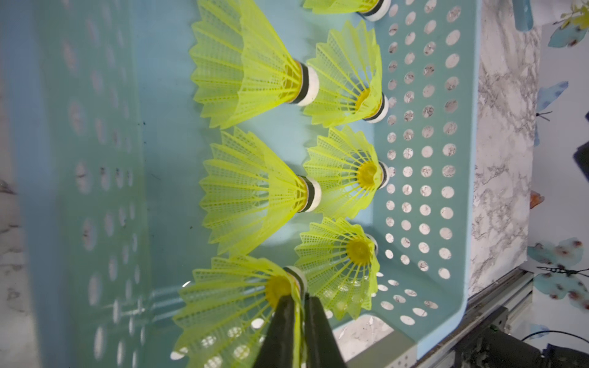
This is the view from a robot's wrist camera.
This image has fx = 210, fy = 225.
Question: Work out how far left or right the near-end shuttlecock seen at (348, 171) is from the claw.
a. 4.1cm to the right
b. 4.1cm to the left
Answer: a

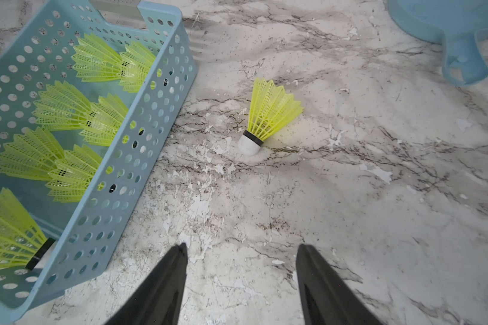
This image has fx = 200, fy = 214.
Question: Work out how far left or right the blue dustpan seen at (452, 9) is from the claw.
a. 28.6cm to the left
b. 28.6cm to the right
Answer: b

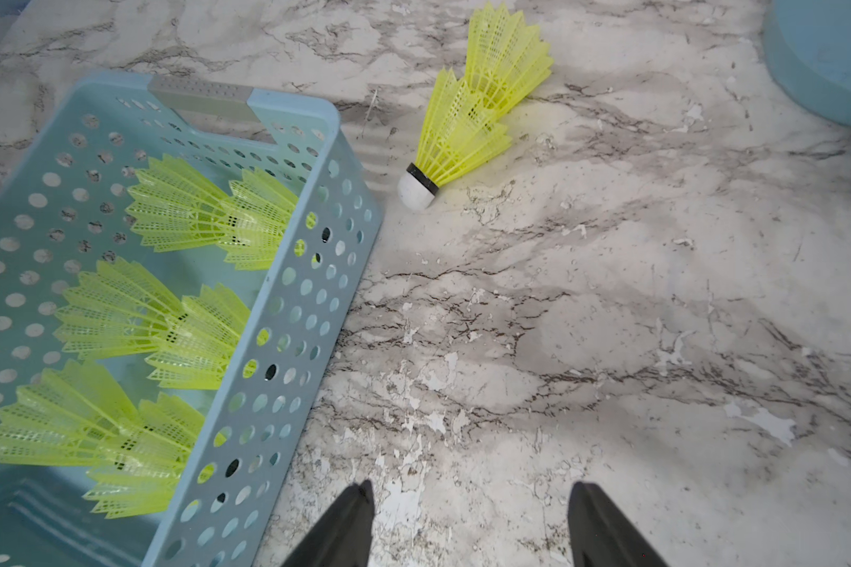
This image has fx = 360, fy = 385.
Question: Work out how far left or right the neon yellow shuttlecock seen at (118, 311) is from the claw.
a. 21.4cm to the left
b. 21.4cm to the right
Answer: a

